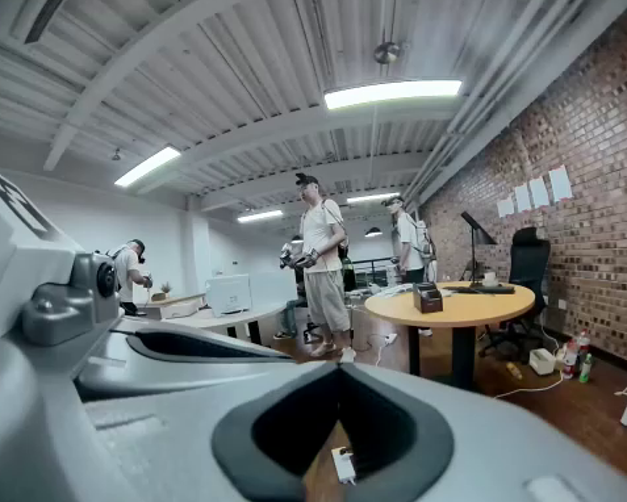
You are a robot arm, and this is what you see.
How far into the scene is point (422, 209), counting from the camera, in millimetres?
around 5262 millimetres

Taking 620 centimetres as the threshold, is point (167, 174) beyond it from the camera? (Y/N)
N

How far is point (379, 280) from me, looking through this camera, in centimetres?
around 519.8 centimetres

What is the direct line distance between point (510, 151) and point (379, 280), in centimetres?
around 420.8 centimetres

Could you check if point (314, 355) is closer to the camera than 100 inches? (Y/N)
Y

